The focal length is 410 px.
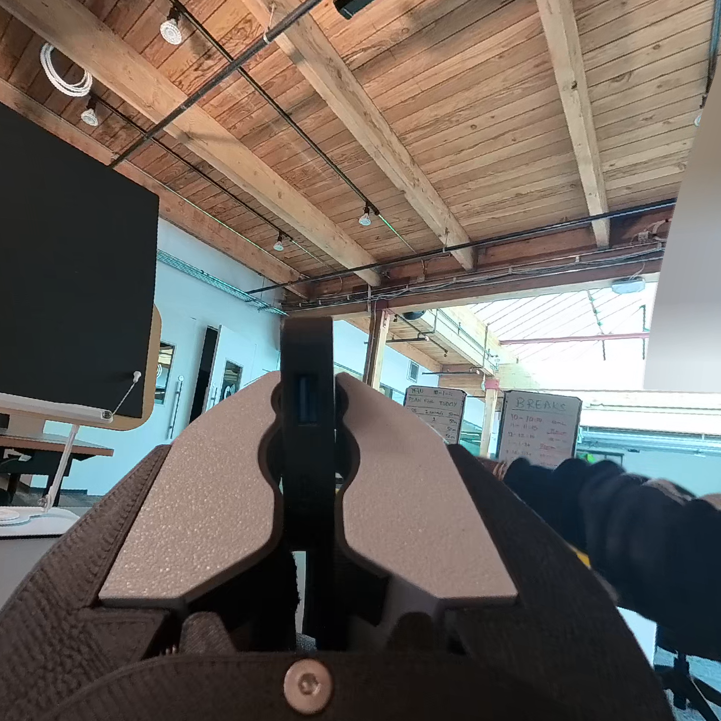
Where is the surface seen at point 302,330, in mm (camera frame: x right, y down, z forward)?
(-15, -6, 98)

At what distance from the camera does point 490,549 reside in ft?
0.230

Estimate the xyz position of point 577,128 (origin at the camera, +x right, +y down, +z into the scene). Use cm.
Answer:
(134.1, -143.9, 299.2)

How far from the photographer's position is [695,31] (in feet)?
8.832

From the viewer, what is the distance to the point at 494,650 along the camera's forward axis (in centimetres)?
5.5

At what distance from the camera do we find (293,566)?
94 millimetres

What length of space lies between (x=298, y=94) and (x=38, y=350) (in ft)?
11.012

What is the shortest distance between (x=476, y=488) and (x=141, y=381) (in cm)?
63.8

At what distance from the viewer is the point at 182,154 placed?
394.8cm

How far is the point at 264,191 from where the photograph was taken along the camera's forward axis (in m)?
3.954

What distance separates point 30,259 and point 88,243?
3.75 inches

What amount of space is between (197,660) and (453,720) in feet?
0.104

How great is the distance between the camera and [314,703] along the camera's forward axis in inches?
1.83

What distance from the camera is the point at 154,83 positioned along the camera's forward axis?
3077mm

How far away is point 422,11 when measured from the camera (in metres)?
2.655

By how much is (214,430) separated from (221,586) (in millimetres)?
42

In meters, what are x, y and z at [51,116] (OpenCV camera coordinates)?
(-2.757, -2.125, 3.546)
